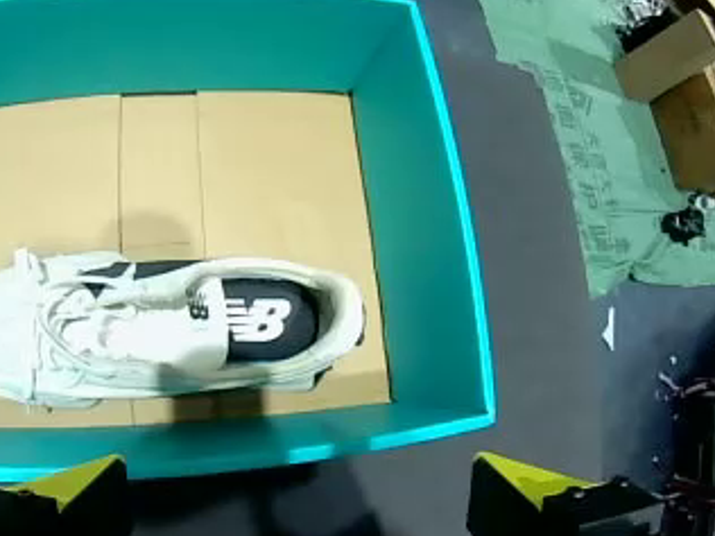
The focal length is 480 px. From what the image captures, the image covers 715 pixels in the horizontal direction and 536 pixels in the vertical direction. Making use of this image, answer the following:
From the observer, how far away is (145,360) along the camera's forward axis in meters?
0.256

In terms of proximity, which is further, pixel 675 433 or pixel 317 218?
pixel 675 433

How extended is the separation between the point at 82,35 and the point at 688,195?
256.1cm

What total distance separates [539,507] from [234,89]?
0.402 meters

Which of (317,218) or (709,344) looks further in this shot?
(709,344)

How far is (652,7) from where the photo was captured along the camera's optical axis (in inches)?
93.85

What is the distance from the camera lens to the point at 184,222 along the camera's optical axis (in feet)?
1.185

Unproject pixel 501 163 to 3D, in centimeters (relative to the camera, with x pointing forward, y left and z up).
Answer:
(50.6, -16.0, 11.5)

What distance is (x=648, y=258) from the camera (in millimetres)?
1737

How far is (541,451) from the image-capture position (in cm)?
45.4

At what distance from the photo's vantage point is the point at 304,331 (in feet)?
1.083

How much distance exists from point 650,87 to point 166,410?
2410 mm

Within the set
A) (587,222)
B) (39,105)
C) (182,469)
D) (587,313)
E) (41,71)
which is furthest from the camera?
(587,222)

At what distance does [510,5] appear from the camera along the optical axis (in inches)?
68.86

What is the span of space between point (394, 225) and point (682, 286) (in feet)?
6.728

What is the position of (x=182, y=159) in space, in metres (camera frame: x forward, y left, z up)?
(0.370, 0.142, 0.091)

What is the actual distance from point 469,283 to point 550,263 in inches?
10.29

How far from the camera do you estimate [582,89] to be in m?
1.799

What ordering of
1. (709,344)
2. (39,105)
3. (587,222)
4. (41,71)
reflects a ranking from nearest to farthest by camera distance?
(41,71), (39,105), (587,222), (709,344)

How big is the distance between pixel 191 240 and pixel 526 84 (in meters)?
0.453

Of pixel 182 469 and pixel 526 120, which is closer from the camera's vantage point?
pixel 182 469

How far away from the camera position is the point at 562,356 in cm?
48.6

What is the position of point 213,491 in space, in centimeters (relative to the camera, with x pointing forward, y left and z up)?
(33.2, 10.8, -17.4)
